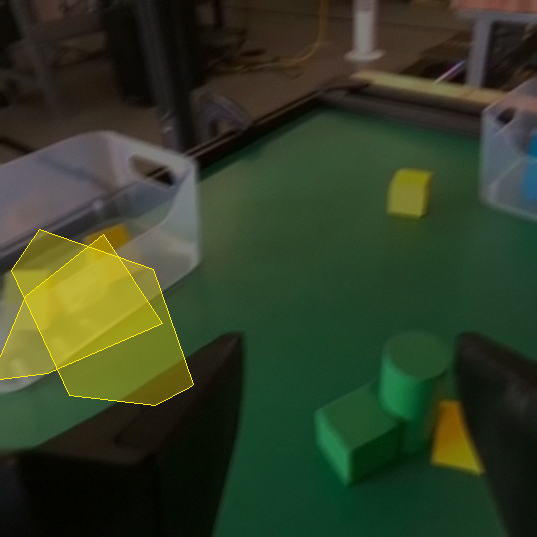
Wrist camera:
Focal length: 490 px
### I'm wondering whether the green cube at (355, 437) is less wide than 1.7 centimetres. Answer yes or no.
No

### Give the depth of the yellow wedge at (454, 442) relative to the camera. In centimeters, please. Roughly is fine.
25 centimetres

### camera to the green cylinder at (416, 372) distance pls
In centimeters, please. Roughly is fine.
22 centimetres

